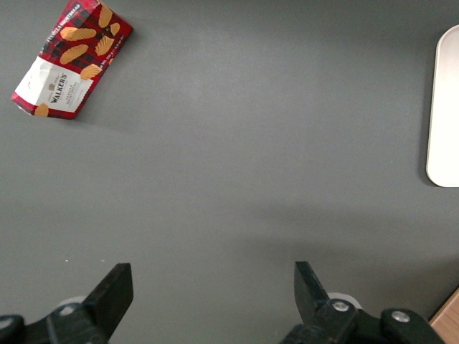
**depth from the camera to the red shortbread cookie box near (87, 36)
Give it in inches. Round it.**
~18 inches.

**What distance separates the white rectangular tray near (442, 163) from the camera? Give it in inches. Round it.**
~19 inches.

